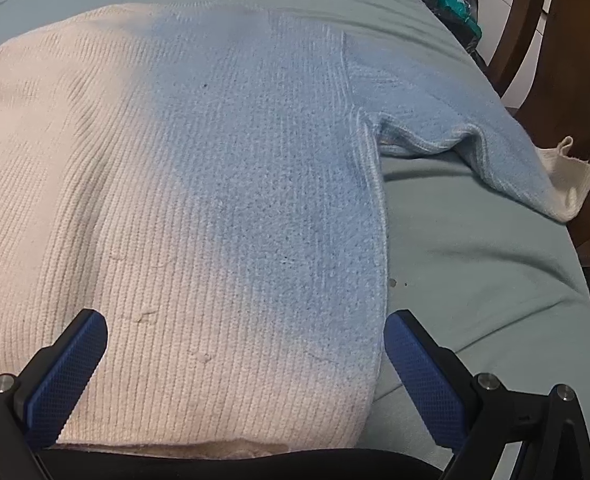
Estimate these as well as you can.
I'm checking: the spot at pixel (324, 127) further than 20 inches from the camera? (yes/no) No
Tell me if the spot at pixel (239, 2) is farther away than the spot at pixel (113, 296). (yes/no) Yes
Checking: how far is the spot at pixel (113, 296) from the spot at pixel (239, 2)? Answer in inches. Digits only. 21.7
